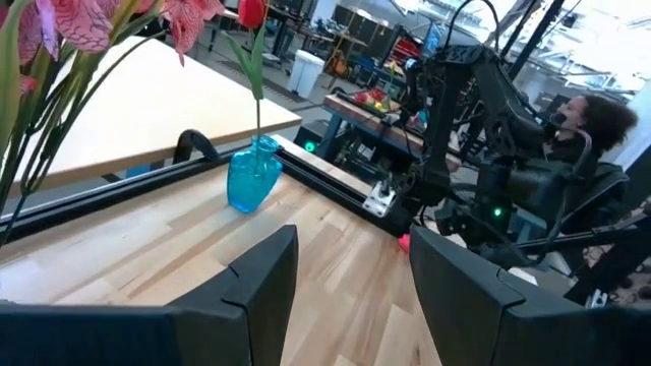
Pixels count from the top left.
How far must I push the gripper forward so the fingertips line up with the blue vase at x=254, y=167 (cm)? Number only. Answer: 41.0
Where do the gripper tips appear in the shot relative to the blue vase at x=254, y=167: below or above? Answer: below
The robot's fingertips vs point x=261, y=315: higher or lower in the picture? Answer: higher
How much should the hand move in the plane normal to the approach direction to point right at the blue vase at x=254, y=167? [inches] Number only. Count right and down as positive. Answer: (-5.0, 3.8)
